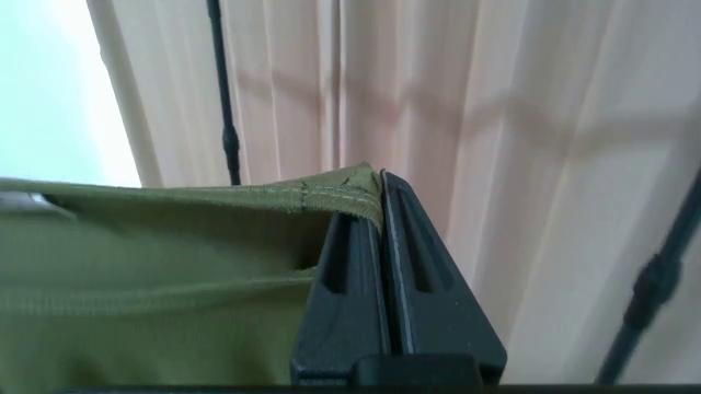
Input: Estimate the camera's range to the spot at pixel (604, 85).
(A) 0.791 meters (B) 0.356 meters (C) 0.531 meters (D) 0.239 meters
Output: C
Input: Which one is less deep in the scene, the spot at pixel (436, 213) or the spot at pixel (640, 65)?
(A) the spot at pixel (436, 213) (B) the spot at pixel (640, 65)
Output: B
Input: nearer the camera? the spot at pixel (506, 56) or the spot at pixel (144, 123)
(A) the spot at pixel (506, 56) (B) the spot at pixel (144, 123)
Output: A
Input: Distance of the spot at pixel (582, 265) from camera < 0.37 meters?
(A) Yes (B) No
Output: B
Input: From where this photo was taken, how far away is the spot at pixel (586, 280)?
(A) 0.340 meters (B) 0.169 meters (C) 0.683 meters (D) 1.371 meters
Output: C
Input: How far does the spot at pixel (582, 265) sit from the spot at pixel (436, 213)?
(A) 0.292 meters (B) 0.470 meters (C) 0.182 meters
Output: A
